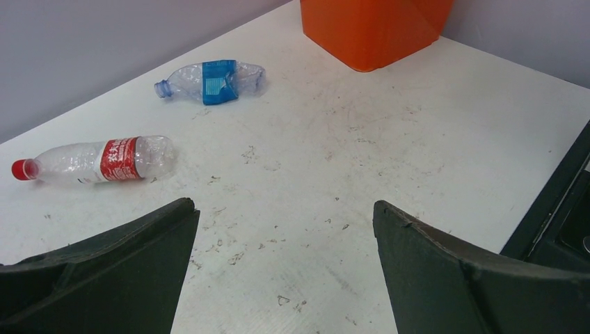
1. Judging by the image, how wide do you think the blue Pepsi label is? Roughly is fine.
about 6 cm
2. Would you say the bottle near (129, 158) or the blue Pepsi label is farther from the camera?
the blue Pepsi label
